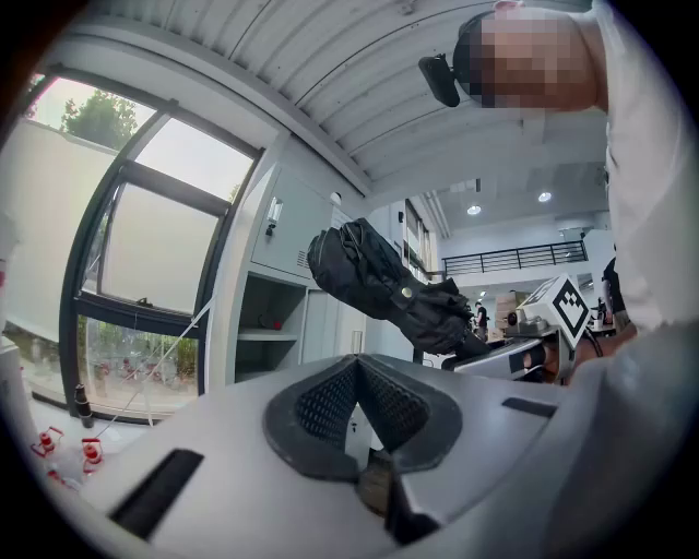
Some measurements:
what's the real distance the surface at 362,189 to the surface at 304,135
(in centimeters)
Straight line: 94.5 centimeters.
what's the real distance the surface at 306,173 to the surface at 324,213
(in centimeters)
Straight line: 87.4 centimeters.
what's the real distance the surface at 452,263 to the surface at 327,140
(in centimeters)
Straight line: 685.5 centimeters.
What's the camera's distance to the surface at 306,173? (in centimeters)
Maybe 133.8 centimeters.
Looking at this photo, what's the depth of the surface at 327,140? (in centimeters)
The camera is 137.3 centimeters from the surface at 327,140.
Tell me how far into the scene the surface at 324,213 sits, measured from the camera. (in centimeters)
80.5 centimeters or so.
